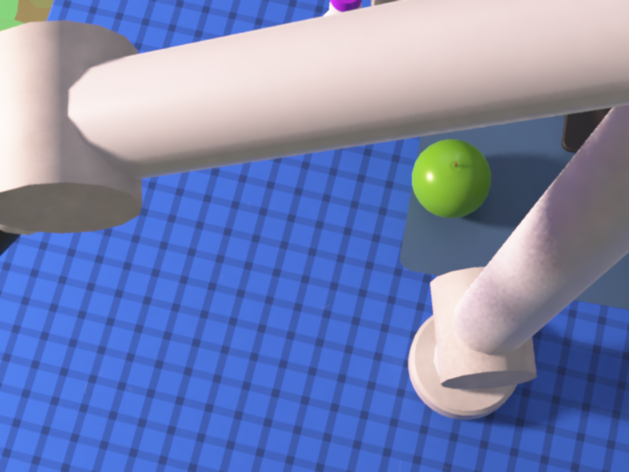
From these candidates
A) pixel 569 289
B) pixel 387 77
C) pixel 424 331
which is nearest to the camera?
pixel 387 77

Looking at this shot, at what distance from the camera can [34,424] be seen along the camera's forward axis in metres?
1.21

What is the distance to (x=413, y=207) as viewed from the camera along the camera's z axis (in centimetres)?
127.8

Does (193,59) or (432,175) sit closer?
(193,59)

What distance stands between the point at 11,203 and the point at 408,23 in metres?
0.23

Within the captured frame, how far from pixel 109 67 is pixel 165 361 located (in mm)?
643

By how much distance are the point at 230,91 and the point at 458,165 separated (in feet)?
2.15

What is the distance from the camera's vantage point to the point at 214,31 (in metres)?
1.34

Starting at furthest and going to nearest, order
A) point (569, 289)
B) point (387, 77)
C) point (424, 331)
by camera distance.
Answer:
point (424, 331) → point (569, 289) → point (387, 77)

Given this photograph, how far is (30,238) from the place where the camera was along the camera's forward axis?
1.27m

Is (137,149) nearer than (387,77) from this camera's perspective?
No

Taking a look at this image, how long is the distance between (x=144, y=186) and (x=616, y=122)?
74.0 centimetres

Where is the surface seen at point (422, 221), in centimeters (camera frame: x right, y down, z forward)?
(11.4, -1.5, 127.3)

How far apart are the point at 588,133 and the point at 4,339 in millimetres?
650

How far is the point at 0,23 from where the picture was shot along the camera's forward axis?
7.439ft

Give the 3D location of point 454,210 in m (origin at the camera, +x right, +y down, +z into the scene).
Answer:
(0.141, -0.026, 1.224)

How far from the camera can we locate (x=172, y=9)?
1.35 meters

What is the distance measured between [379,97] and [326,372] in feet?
2.30

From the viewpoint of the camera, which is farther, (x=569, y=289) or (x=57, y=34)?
(x=569, y=289)

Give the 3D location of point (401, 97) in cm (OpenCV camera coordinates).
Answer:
(4.0, -6.3, 55.0)

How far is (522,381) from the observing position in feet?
3.52

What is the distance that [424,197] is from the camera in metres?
1.23

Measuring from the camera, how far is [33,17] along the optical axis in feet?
7.45
